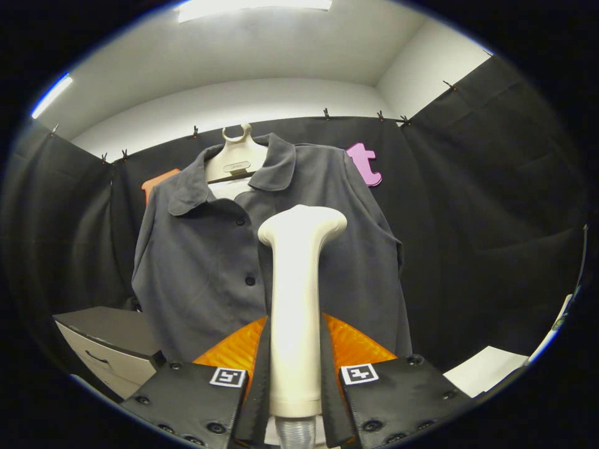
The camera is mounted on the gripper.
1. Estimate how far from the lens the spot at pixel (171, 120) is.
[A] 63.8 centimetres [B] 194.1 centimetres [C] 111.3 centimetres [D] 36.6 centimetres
[C] 111.3 centimetres
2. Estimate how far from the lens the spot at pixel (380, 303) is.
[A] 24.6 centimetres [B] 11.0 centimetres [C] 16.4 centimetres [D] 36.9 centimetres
[A] 24.6 centimetres
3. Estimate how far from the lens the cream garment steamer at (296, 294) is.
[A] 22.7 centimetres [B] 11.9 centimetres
[B] 11.9 centimetres
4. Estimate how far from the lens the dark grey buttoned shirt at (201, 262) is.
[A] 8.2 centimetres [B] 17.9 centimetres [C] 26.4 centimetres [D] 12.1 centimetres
[C] 26.4 centimetres
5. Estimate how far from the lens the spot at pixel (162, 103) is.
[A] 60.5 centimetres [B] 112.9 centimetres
[B] 112.9 centimetres
